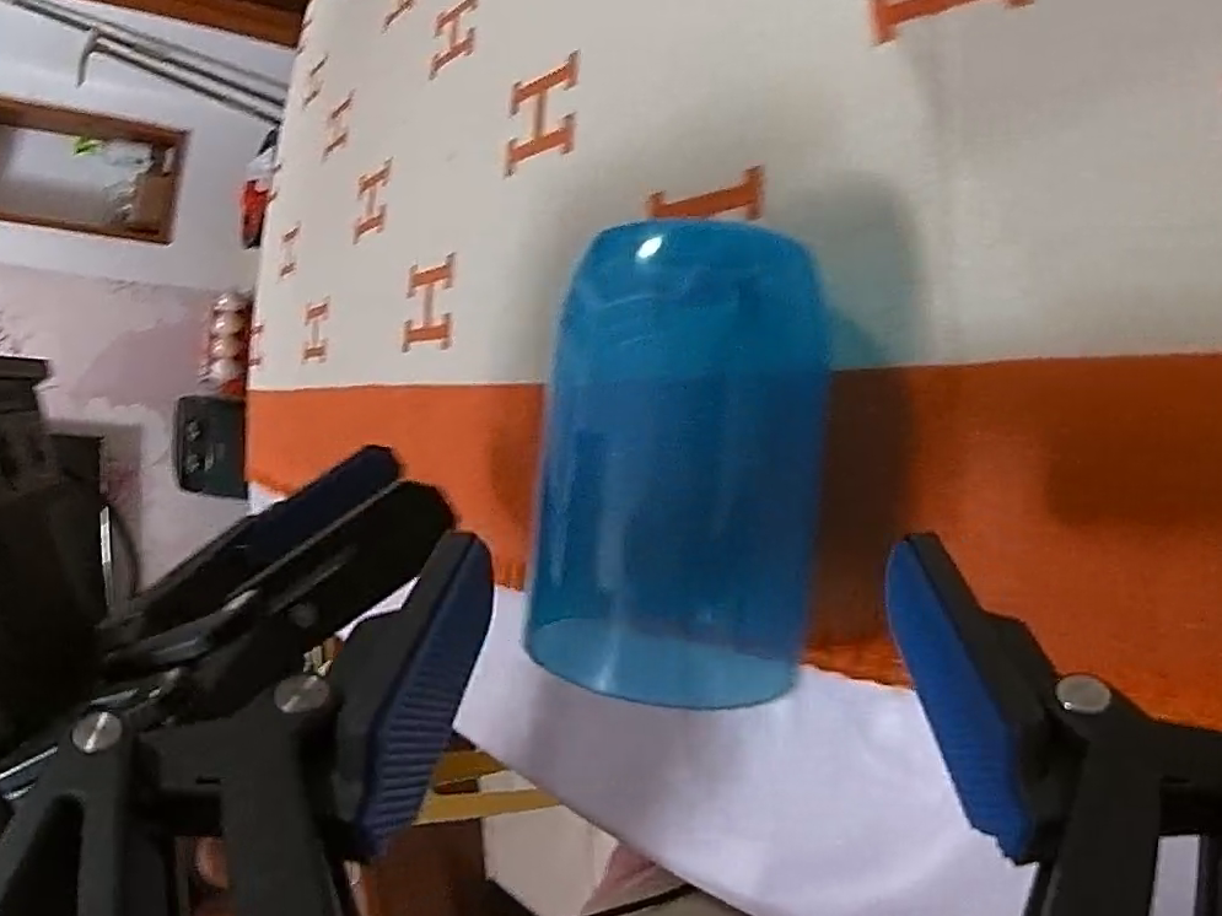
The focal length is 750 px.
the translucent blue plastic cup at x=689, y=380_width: 59 mm.
